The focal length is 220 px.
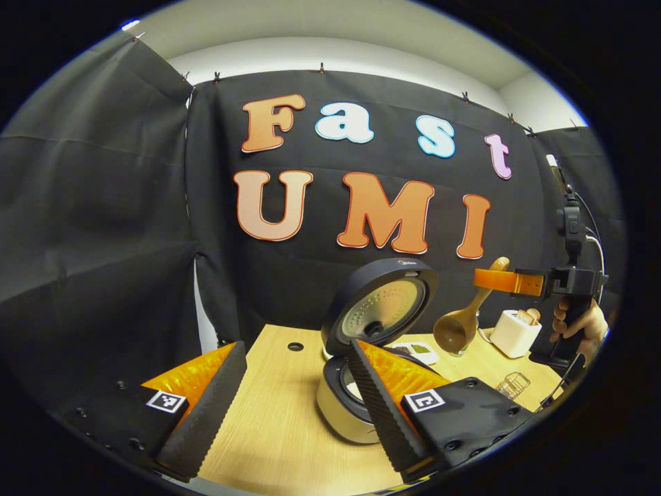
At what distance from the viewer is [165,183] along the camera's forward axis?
0.671 m

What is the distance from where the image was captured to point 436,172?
80.3cm

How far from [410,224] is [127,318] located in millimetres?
1106

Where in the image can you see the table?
[273, 435]

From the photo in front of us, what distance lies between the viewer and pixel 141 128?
1.508 ft

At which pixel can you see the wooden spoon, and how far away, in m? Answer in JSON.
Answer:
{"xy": [459, 320], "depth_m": 0.302}

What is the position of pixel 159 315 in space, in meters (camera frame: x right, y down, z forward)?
(-0.658, 0.305, 0.630)

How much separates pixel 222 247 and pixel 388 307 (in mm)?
826

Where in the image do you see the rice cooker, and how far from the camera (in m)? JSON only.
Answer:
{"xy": [343, 406], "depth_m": 0.292}

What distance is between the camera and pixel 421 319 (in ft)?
2.946

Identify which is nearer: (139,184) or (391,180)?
(139,184)

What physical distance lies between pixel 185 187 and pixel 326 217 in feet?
2.185

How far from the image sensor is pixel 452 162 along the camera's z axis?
0.795 m

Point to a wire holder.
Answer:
(511, 384)

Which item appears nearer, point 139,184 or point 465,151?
point 139,184

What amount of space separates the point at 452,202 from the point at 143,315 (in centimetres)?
130.8

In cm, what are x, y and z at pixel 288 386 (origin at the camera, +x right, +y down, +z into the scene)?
(-9.8, 43.2, 48.6)

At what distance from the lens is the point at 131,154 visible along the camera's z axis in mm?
447

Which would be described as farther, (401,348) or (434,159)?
(434,159)

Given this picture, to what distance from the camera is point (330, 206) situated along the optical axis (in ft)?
2.720

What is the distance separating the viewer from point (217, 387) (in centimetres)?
7.9
